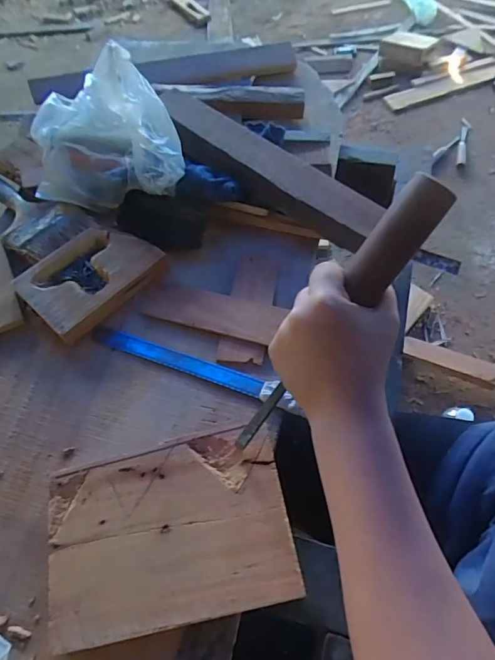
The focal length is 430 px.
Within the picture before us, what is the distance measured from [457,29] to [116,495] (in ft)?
8.94

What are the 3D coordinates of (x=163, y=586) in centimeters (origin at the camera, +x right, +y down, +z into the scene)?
(-6.3, 19.2, 32.2)

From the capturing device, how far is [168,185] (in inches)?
20.75

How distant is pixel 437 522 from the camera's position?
0.41 metres

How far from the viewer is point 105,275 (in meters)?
0.48

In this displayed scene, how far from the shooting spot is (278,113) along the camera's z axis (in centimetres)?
63.1

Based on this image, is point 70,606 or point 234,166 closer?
point 70,606

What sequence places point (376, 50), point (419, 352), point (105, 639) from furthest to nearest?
point (376, 50), point (419, 352), point (105, 639)

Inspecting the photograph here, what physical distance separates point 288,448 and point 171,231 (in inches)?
11.47

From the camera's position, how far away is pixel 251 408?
406 millimetres

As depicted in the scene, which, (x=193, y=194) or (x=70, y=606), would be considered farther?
(x=193, y=194)

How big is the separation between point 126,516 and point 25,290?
27.2 cm

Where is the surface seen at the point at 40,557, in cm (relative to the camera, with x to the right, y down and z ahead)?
(-17.2, 19.0, 35.7)

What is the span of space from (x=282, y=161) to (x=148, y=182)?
6.56 inches

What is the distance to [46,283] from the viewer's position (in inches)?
18.90

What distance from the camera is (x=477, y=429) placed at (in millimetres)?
435

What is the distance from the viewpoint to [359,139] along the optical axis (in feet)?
5.68

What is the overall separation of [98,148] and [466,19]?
255.9cm

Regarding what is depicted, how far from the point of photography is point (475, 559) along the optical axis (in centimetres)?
36.1

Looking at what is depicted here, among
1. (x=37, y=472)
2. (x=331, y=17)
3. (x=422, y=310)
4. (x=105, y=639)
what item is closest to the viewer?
(x=105, y=639)

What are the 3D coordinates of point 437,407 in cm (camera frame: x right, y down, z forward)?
(48.9, 19.9, 110.4)

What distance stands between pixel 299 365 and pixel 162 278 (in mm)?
250

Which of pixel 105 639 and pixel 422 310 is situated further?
pixel 422 310
